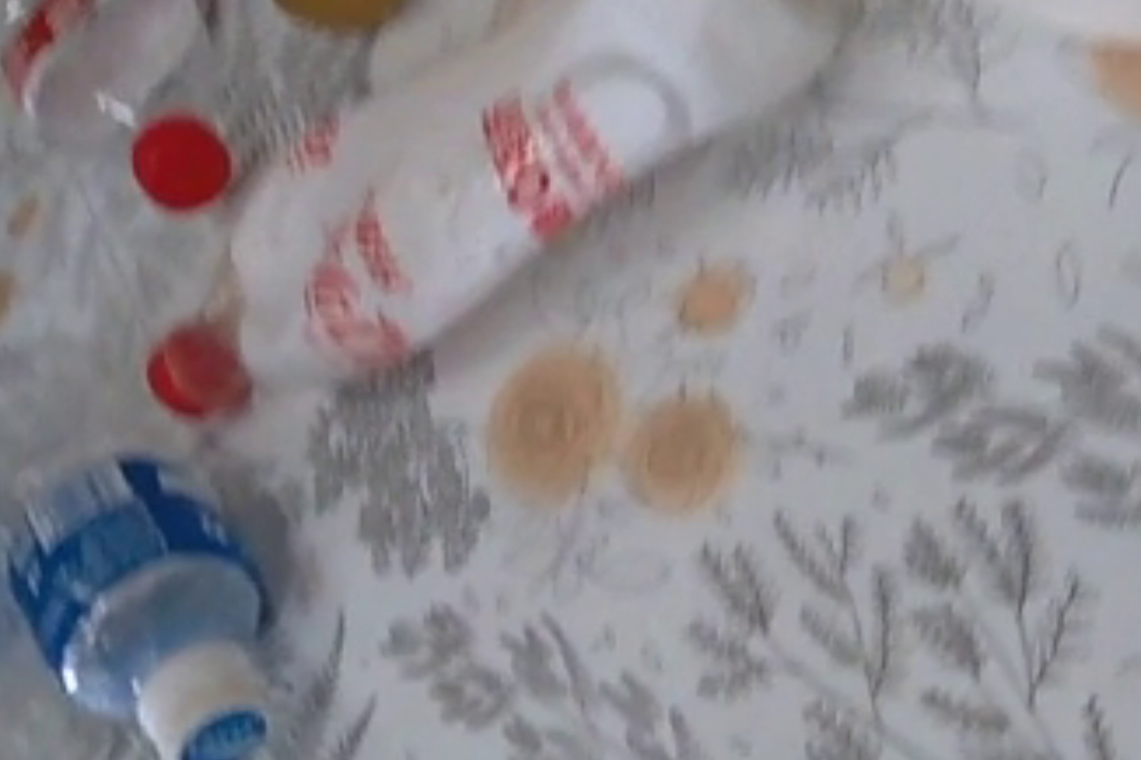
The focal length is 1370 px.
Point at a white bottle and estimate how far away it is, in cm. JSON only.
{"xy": [369, 239], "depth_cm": 36.0}
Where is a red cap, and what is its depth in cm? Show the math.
Position in the image: (183, 162)
Edges: (138, 184), (223, 142)
Size in pixels = √((223 − 138)² + (184 − 142)²) = 95 px
True size ≈ 3.2 cm
Depth = focal length × true size / size in pixels = 1370 × 3.2 / 95 = 46.1 cm
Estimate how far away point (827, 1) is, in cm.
33.3
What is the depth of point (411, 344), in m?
0.372
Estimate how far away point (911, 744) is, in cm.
26.7
